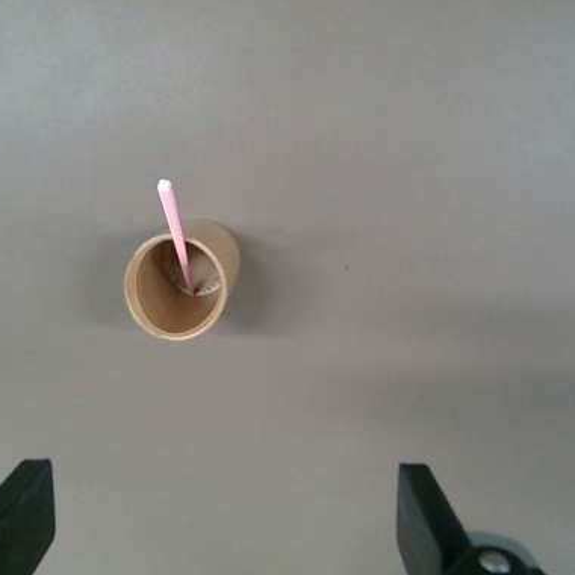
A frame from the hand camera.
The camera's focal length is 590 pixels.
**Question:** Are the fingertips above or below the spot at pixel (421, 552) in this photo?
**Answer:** Above.

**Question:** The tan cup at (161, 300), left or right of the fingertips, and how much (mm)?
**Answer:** 81 mm left.

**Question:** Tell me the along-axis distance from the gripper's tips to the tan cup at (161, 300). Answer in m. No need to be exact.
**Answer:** 0.35 m.

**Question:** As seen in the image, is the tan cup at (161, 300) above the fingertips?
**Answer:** Yes.

